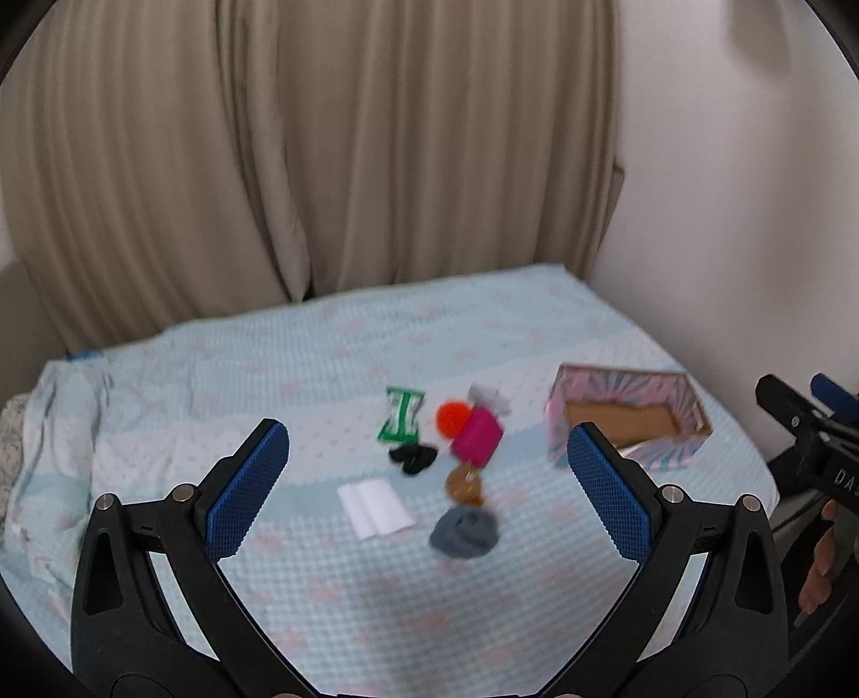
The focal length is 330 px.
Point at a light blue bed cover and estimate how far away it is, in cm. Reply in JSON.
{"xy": [322, 376], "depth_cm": 71.1}
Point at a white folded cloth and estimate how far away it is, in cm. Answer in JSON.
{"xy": [376, 508], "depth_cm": 47.2}
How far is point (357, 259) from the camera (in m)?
0.941
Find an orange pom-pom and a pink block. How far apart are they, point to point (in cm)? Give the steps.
Orange pom-pom: at (450, 417), depth: about 59.3 cm
Pink block: at (477, 438), depth: about 53.1 cm
Offset across the image: about 4.6 cm
Depth offset = 59.3 - 53.1 = 6.2 cm
Total distance = sqrt(offset across the image^2 + depth offset^2) = sqrt(4.6^2 + 6.2^2) = 7.7 cm
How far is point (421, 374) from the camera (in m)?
0.734
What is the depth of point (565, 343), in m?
0.840
